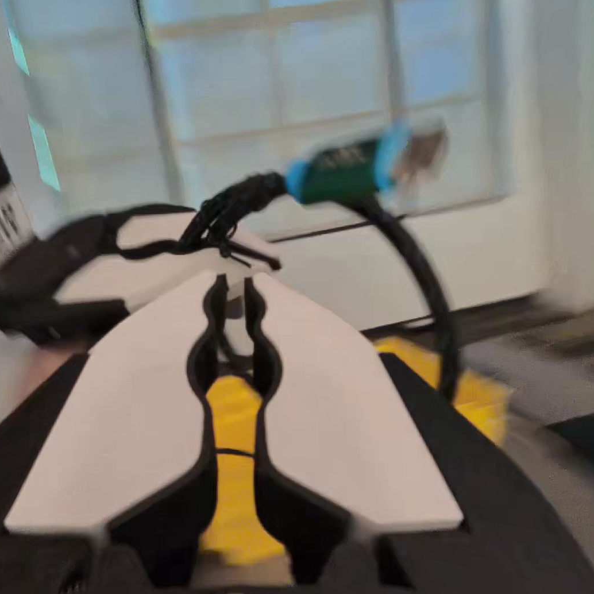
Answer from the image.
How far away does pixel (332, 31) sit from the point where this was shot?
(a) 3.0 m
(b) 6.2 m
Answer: (a)
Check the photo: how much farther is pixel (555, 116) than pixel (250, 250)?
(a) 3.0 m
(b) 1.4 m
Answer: (a)
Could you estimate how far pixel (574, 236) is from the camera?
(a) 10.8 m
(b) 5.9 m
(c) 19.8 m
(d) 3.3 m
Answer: (d)
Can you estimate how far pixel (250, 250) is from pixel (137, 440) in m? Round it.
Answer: 0.1 m
